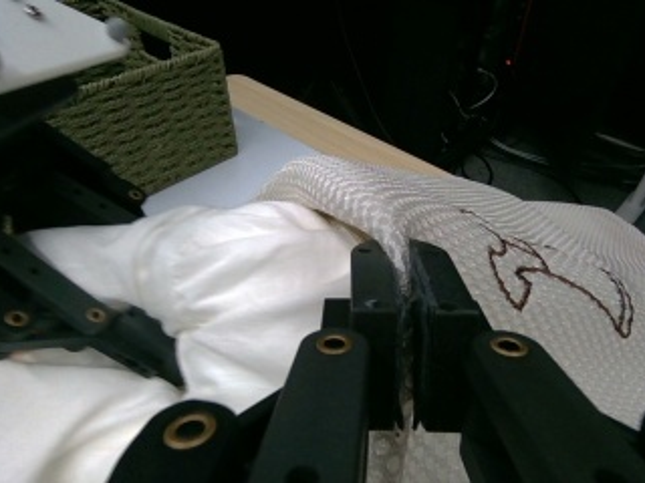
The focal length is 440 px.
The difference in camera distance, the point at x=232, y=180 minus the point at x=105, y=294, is 296 mm.
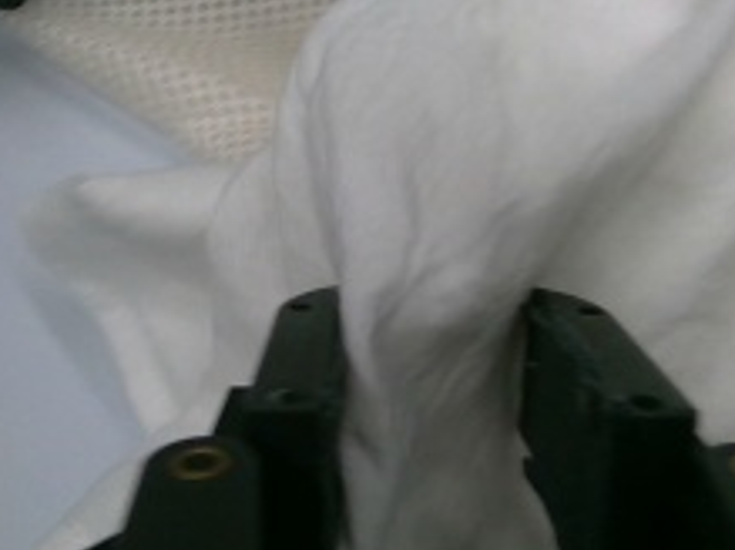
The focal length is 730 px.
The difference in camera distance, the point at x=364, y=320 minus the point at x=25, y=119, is -95 mm.
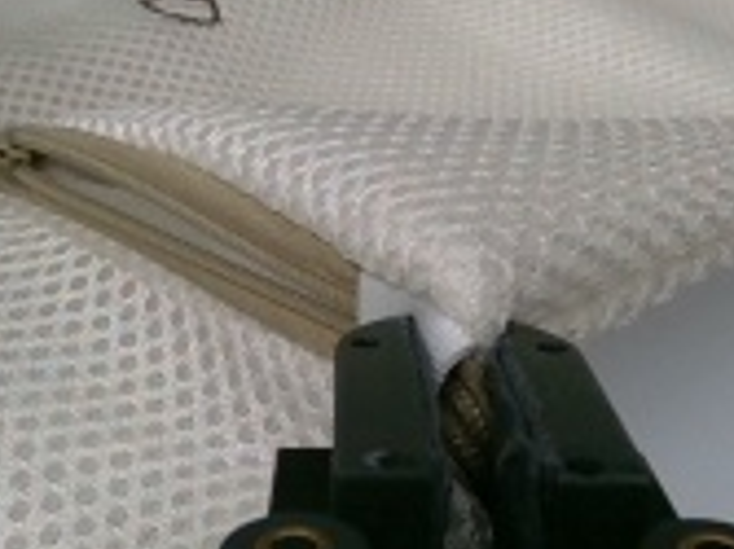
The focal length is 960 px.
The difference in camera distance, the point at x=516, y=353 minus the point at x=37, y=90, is -125 mm.
